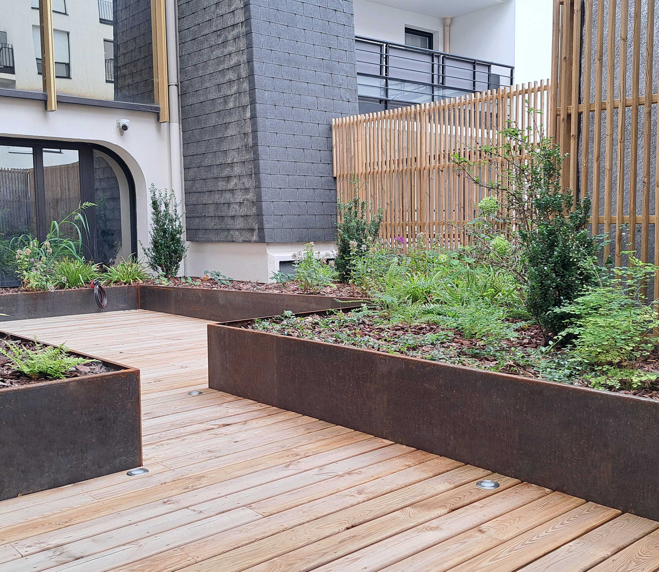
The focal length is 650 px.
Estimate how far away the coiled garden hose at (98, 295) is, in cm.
790.2
